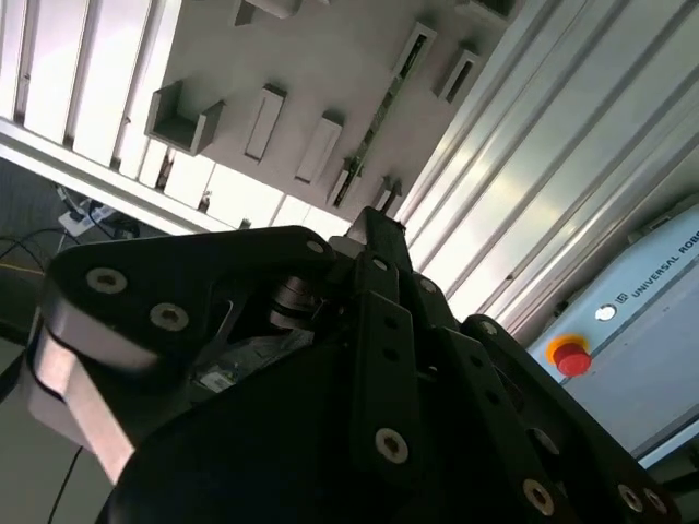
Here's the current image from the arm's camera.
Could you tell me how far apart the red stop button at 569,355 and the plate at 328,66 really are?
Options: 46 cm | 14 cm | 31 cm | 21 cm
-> 31 cm
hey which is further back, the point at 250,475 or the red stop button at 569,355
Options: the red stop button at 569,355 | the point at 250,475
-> the red stop button at 569,355
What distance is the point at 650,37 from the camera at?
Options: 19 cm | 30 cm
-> 30 cm
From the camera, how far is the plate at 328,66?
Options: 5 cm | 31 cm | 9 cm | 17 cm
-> 31 cm
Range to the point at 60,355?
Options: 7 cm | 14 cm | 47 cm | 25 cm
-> 7 cm
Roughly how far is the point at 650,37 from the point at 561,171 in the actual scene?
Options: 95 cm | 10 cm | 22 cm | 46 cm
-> 10 cm
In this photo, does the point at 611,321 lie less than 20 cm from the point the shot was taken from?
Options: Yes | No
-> No
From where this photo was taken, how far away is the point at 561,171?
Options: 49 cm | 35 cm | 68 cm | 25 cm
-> 35 cm
